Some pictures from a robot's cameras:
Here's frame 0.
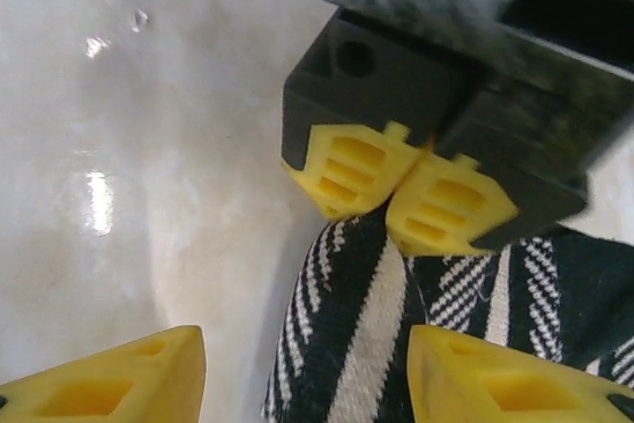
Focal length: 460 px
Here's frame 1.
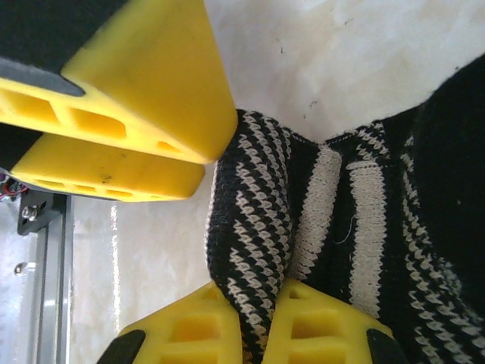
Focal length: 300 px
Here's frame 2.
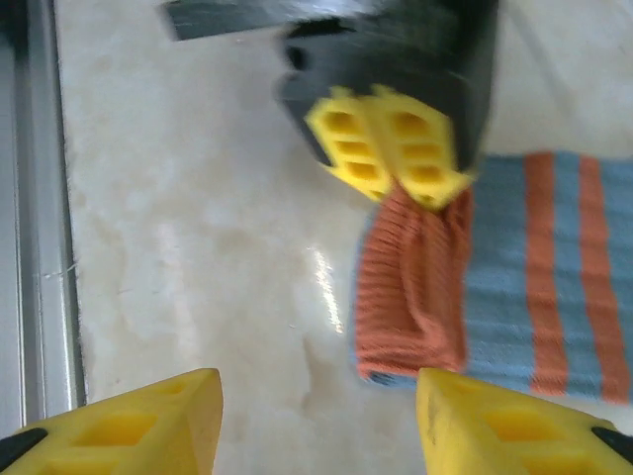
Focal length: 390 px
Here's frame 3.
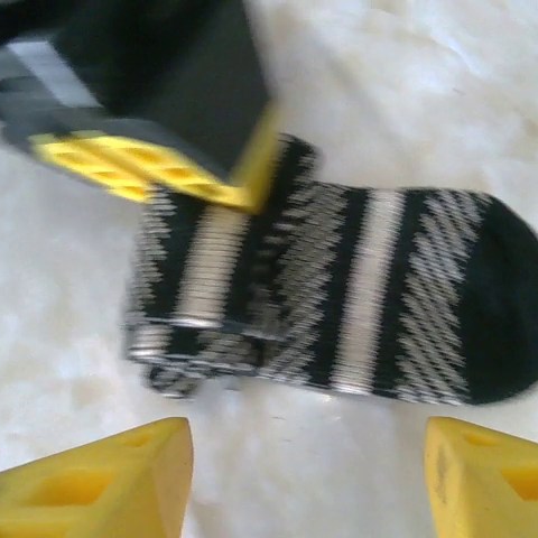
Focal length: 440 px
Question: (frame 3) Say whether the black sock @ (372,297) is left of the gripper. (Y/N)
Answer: N.

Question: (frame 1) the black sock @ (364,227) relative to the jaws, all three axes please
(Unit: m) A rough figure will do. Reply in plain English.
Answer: Reaching the black sock @ (364,227) means the fingers travel 0.04 meters to the right, 0.02 meters up and 0.01 meters forward.

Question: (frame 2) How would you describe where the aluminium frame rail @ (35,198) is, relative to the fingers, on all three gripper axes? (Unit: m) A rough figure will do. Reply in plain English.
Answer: The move that takes the tool tip to the aluminium frame rail @ (35,198), in its own frame, is 0.12 meters to the left, 0.02 meters up and 0.09 meters forward.

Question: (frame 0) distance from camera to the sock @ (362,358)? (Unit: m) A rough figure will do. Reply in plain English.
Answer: The photo places the sock @ (362,358) at a depth of 0.10 meters.

